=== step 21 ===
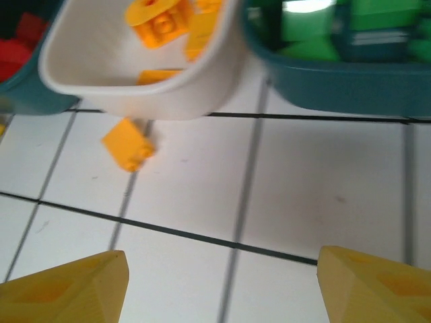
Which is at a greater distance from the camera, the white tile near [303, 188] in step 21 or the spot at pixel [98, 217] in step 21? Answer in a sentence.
Between the white tile near [303, 188] in step 21 and the spot at pixel [98, 217] in step 21, the greater distance from the camera belongs to the spot at pixel [98, 217] in step 21.
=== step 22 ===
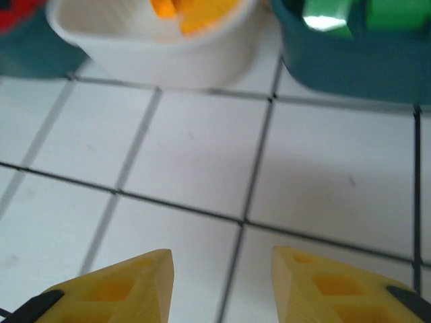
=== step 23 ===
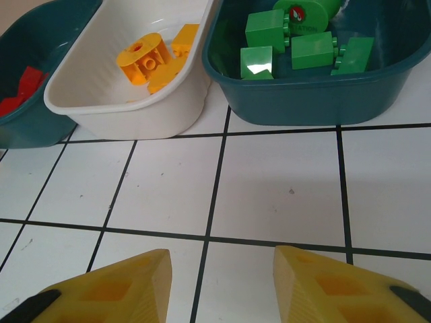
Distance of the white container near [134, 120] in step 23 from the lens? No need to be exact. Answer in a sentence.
The image puts the white container near [134, 120] in step 23 at a depth of 9in.
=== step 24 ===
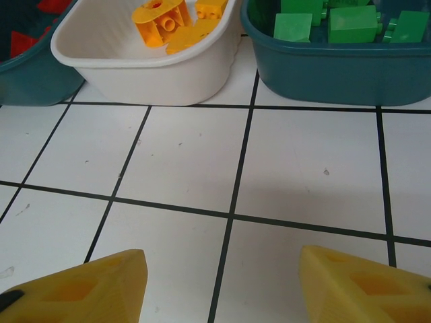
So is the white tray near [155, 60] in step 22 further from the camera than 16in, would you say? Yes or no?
No.
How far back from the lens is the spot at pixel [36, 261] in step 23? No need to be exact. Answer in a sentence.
The distance between the lens and the spot at pixel [36, 261] in step 23 is 9in.
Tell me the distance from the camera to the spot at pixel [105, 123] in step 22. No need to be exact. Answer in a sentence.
The spot at pixel [105, 123] in step 22 lies at roughly 9in from the camera.
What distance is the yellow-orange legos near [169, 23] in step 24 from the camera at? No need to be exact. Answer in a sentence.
From the lens, the yellow-orange legos near [169, 23] in step 24 is about 11in away.
